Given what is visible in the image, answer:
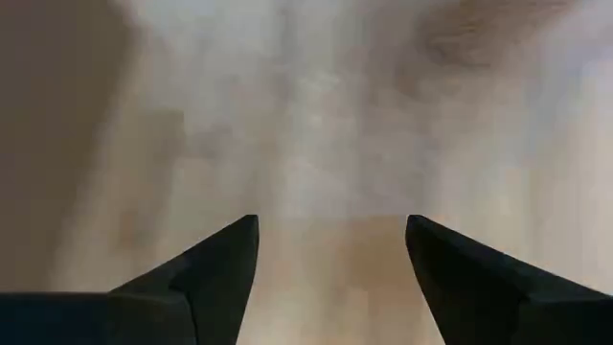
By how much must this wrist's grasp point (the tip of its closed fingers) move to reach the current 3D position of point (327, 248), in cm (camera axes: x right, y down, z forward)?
(0.1, 2.7, 8.6)

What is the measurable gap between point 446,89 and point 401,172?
0.214ft

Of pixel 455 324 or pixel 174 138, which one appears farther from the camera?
pixel 174 138

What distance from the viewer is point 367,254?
0.193 metres

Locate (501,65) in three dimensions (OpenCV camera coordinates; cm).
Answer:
(13.0, -7.4, 20.8)

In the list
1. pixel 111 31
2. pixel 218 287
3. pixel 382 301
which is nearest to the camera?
pixel 218 287

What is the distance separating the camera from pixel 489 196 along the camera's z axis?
7.56 inches

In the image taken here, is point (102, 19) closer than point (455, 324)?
No

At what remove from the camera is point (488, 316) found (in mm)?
67

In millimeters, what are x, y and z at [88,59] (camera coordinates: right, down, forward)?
(-172, -90, 239)

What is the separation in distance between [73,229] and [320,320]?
0.181 m

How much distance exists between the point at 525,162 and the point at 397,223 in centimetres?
9.0

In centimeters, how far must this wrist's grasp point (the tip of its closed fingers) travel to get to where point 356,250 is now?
9.1

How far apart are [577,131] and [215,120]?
0.781ft

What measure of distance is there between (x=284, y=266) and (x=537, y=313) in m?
0.156

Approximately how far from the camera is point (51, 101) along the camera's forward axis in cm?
23.4

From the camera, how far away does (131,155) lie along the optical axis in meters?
0.221

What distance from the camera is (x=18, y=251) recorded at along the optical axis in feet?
0.706

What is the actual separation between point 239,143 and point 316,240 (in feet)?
0.277

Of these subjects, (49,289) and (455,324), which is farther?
(49,289)

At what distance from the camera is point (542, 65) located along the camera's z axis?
0.205m

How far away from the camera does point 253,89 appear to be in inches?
8.75

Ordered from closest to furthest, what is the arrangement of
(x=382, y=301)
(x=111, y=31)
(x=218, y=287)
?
(x=218, y=287), (x=382, y=301), (x=111, y=31)

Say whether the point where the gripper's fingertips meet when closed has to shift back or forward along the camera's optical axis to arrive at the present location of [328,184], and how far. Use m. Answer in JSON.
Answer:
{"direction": "forward", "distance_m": 0.094}

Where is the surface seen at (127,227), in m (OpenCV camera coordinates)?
(-0.124, 0.036, 0.211)

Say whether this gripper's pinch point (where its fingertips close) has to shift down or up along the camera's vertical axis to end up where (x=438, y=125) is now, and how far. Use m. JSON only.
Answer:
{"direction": "up", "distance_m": 0.052}

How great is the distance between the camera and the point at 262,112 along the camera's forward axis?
0.715 ft
